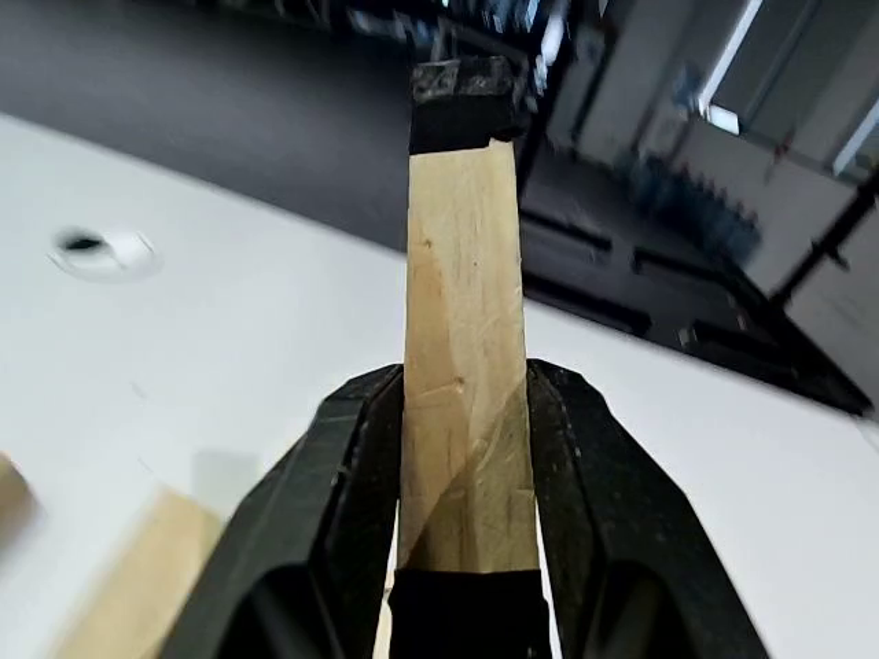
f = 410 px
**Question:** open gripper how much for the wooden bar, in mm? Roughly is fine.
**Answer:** 27 mm

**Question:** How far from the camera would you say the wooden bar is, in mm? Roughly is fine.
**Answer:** 101 mm

